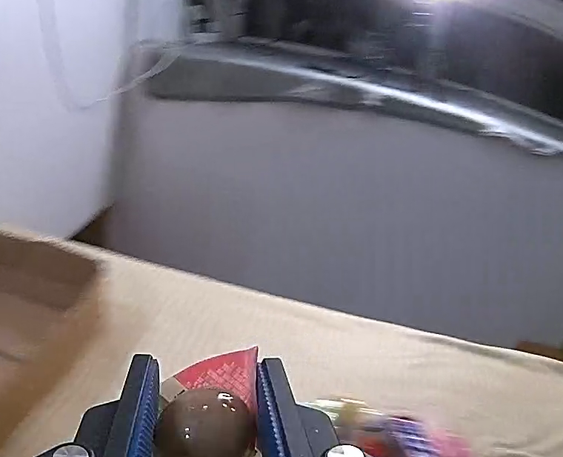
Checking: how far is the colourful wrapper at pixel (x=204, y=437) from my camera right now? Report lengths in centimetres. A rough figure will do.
The colourful wrapper at pixel (x=204, y=437) appears at a camera distance of 10 centimetres.

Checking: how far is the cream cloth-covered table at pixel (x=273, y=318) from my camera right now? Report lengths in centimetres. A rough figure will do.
The cream cloth-covered table at pixel (x=273, y=318) appears at a camera distance of 43 centimetres.

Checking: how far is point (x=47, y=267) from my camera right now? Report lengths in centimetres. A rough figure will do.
Point (x=47, y=267) appears at a camera distance of 36 centimetres.

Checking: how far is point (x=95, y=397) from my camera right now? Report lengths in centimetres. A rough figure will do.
Point (x=95, y=397) appears at a camera distance of 30 centimetres.

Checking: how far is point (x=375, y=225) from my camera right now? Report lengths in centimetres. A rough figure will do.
Point (x=375, y=225) appears at a camera distance of 85 centimetres.

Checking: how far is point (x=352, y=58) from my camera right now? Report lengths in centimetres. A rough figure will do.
Point (x=352, y=58) appears at a camera distance of 132 centimetres.

